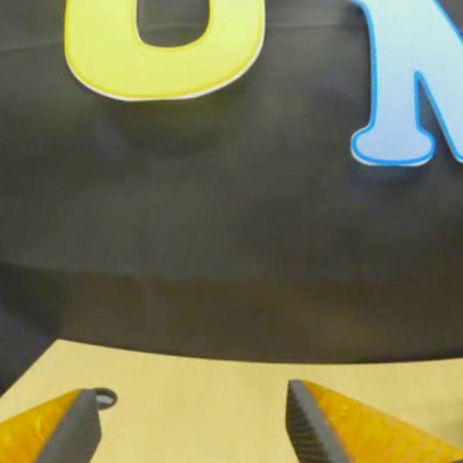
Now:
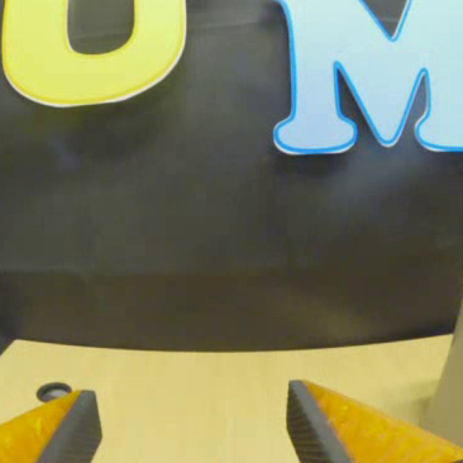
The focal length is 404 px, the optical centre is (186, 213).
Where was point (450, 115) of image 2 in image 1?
out of view
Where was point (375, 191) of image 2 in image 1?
[447, 208]
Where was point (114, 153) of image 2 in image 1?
[182, 153]
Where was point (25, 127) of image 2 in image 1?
[85, 120]
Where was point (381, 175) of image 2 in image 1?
[455, 191]
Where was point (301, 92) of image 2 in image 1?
[381, 101]
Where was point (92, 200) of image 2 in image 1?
[155, 201]
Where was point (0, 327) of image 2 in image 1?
[43, 326]
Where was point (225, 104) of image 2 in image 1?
[302, 107]
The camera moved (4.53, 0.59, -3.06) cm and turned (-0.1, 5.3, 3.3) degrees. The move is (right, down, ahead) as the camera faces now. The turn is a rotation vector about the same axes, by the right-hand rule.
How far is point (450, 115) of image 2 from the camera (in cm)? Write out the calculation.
Match in image 1: out of view, so can't triangulate
Depth by eye ≈ 52.9 cm
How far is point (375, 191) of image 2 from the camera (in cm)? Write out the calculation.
Match in image 1: (447, 208)
Lens distortion: too large to triangulate
Depth by eye ≈ 57.4 cm
